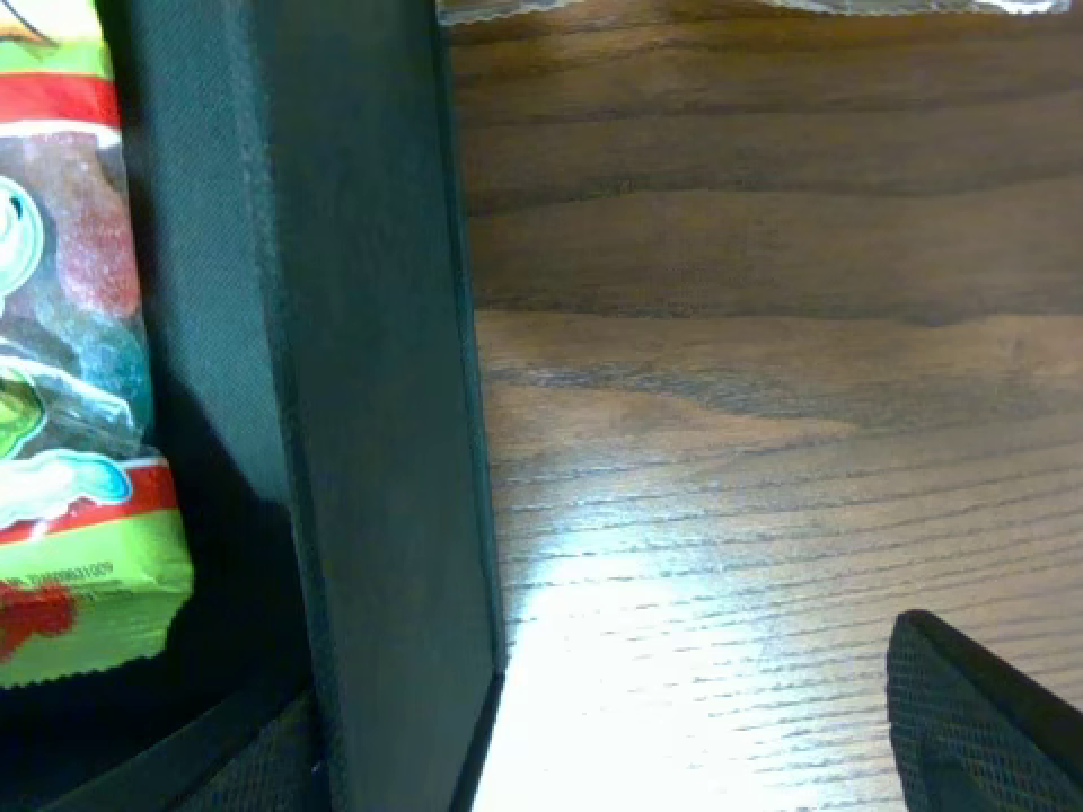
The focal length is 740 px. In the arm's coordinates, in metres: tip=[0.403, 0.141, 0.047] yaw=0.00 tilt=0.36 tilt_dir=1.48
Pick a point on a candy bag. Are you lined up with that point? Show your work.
Candy bag: pixel (16, 339)
Where the gripper would land: (620, 551)
Gap right in the image ≈ -0.102 m
Gap up in the image ≈ 0.043 m
Image right, in the arm's axes = (cos(yaw), sin(yaw)) = (cos(0.00), sin(0.00)) = (1.000, 0.000)
Image up, in the arm's axes = (-sin(yaw), cos(yaw)) = (0.000, 1.000)
Move = gap right × image right + gap up × image up = -0.102 × (1.000, 0.000) + 0.043 × (0.000, 1.000) = (-0.102, 0.043) m
Target = tip + move = (0.403, 0.141) + (-0.102, 0.043) = (0.301, 0.184) m
Length of the move = √((-0.102)² + 0.043²) = 0.111 m
Lined up (within 0.02 m)? 0.111 ≥ 0.02, so no
